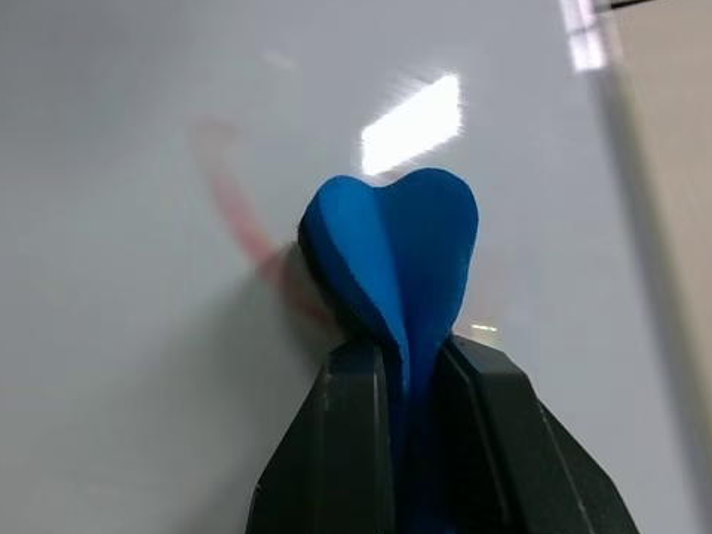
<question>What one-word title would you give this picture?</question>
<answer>Wiping</answer>
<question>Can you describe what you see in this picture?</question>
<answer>My dark gripper is pinching a folded piece of soft blue material over a glossy white surface that has a smeared red mark on it.</answer>
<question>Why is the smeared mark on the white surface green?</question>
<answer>The smeared mark is red, not green.</answer>
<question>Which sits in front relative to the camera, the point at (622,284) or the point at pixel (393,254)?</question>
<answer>The point at pixel (393,254).</answer>
